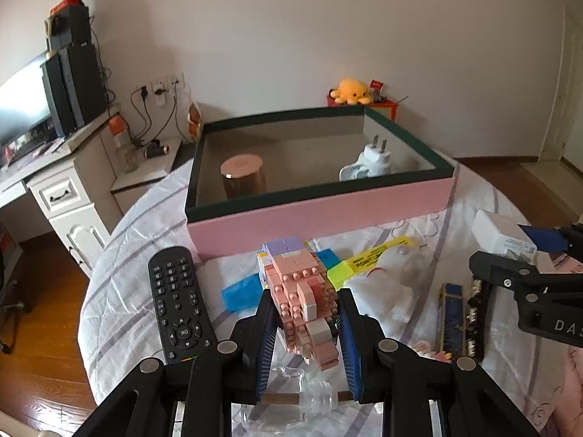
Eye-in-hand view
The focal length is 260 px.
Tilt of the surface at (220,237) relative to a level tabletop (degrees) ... 88
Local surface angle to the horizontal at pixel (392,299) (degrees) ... 25
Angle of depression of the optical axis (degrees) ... 40
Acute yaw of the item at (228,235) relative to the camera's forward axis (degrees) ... 80
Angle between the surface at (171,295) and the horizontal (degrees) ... 3
